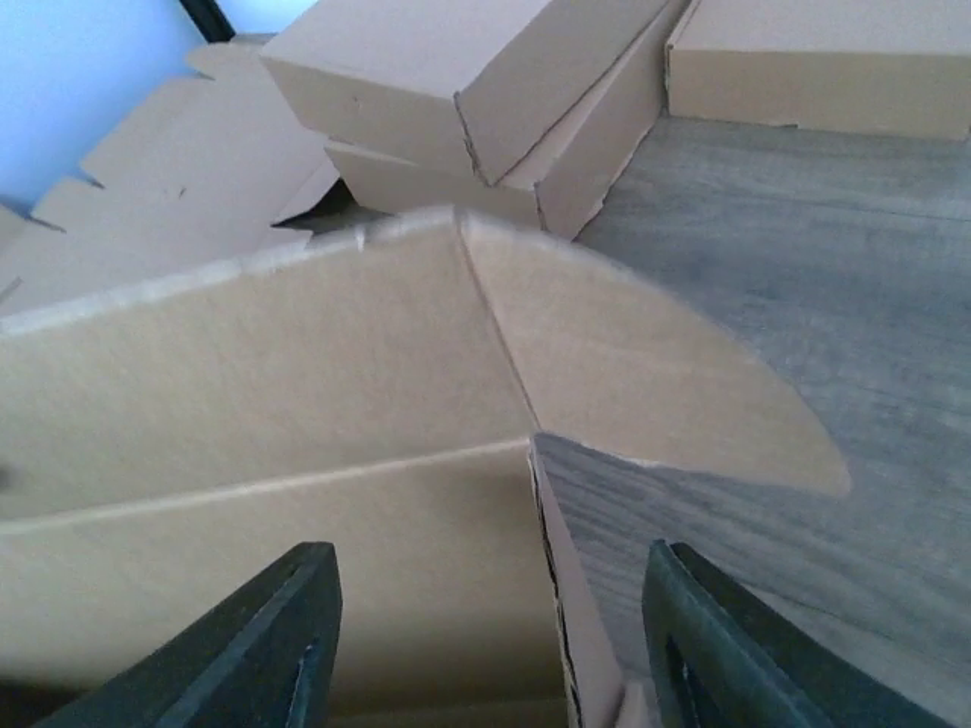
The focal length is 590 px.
(1) Along the approach direction, how far must the gripper still advance to reach the box at column 440, row 84?
Solution: Roughly 27.1 cm.
(2) Do we move right or left to line up with the box at column 440, row 84?
Solution: Left.
(3) Wrist camera view: which way, up or down, to aim the gripper at the box at column 440, row 84?
Solution: Up.
